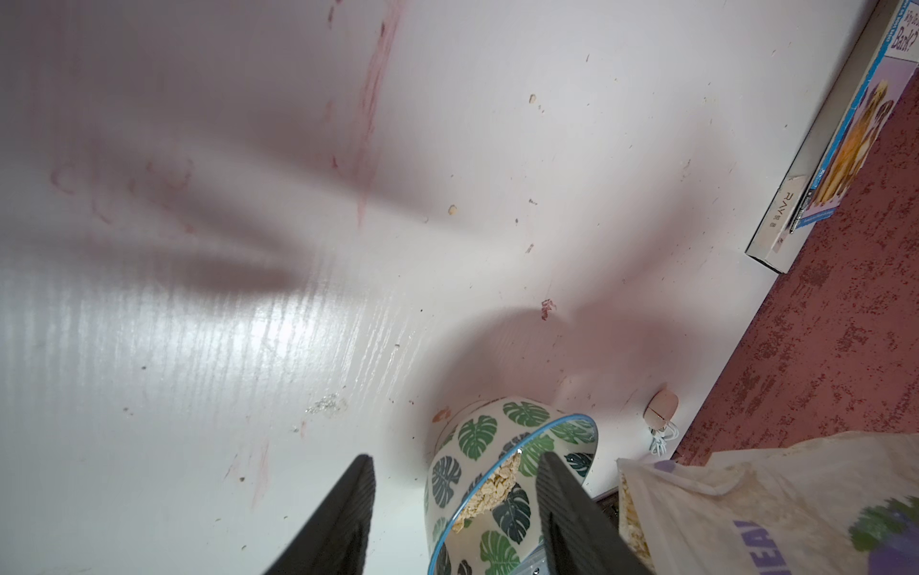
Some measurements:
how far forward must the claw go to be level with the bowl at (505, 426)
0.051 meters
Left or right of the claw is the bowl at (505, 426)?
right
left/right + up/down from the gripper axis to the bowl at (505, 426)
right: 0.025 meters; down: 0.043 meters
